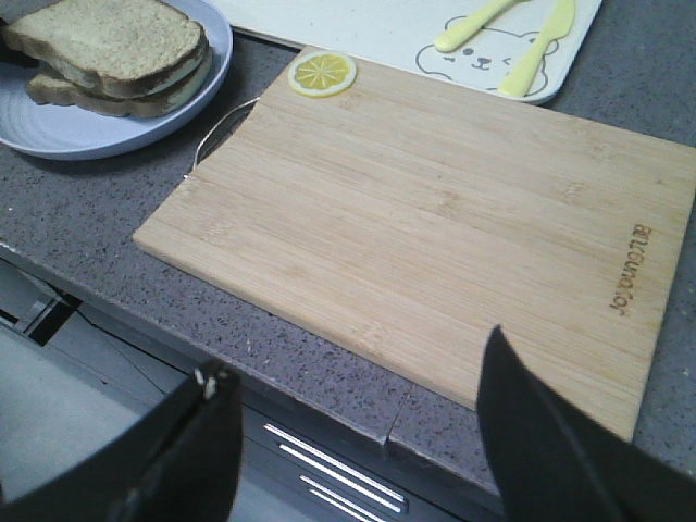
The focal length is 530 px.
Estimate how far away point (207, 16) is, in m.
0.505
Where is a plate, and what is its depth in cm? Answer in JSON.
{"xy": [45, 131], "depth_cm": 46.4}
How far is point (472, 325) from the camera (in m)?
0.315
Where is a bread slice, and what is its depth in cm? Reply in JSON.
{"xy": [116, 48], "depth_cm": 43.6}
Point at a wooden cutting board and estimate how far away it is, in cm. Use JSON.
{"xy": [407, 212], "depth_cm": 36.7}
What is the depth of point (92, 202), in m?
0.417
